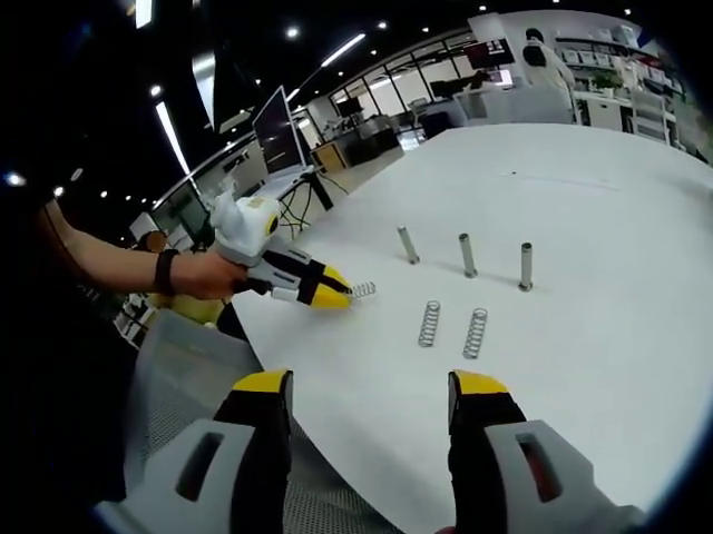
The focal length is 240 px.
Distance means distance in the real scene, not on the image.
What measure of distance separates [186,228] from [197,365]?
607.1 cm

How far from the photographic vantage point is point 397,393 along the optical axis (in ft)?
0.673

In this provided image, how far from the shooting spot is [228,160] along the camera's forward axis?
4.586 m

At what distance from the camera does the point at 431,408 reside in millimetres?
179

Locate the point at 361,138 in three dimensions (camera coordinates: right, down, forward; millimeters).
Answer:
(-108, -2875, 4530)

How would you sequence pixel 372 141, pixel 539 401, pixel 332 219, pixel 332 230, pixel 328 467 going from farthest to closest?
1. pixel 372 141
2. pixel 332 219
3. pixel 332 230
4. pixel 328 467
5. pixel 539 401

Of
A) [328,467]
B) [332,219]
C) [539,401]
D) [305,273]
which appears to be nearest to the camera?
[539,401]

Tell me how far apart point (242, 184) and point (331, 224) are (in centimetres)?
551.4

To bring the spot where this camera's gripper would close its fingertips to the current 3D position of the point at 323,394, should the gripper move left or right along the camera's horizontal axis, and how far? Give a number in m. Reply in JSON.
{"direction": "left", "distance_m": 0.052}

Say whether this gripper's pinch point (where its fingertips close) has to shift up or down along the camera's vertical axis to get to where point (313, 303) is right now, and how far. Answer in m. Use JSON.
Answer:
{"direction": "up", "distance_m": 0.023}

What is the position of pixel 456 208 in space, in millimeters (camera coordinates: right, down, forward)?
(165, -116, 403)

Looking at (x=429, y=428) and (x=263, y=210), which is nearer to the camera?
(x=429, y=428)

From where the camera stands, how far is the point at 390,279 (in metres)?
0.336

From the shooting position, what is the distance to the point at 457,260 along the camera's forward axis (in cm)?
30.5

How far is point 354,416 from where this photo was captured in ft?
0.662

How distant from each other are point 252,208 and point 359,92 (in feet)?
20.450

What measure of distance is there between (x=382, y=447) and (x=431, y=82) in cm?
591.9

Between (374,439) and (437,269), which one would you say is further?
(437,269)

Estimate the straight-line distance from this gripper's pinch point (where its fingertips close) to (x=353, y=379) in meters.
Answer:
0.126

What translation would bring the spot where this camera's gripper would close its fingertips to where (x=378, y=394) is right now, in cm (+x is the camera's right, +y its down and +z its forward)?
(0.8, 6.0, 8.7)

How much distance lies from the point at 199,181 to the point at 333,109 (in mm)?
3805

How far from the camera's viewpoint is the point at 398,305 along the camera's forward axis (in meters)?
0.293

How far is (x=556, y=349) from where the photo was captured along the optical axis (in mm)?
156

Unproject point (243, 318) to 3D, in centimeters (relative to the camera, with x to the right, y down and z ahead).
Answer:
(-26.0, 10.0, 44.4)

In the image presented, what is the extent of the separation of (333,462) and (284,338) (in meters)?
0.208

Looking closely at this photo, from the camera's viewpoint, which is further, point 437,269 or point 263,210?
point 437,269

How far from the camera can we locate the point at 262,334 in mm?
374
